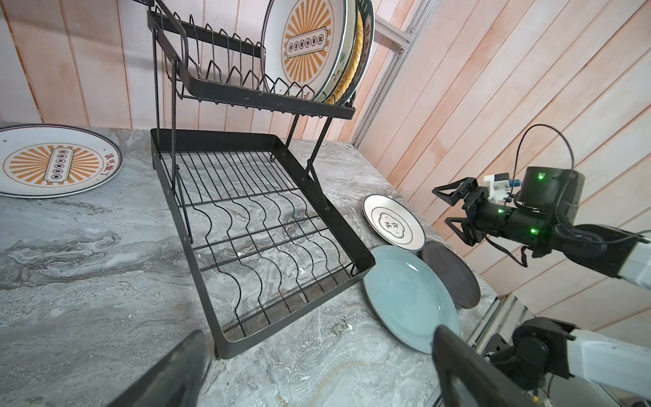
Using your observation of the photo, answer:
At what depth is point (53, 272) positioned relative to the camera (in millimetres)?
286

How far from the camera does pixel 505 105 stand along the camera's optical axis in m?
0.637

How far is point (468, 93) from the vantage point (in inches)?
27.38

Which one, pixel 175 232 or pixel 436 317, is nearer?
pixel 175 232

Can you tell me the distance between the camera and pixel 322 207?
0.514 metres

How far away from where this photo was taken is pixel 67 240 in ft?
1.034

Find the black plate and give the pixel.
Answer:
(453, 274)

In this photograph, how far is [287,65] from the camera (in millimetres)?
405

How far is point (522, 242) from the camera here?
1.302 ft

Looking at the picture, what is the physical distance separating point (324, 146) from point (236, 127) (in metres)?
0.316

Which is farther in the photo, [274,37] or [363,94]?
[363,94]

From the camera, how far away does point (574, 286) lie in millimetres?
579

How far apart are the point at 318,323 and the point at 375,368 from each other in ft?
0.363

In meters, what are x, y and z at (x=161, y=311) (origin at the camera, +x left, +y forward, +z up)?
(0.208, 0.303, -0.125)

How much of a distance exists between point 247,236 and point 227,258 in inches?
2.33

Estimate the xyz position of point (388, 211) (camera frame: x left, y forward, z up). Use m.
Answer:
(-0.213, 0.704, -0.004)

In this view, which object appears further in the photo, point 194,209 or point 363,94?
point 363,94

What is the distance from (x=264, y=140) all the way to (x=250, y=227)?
0.800ft
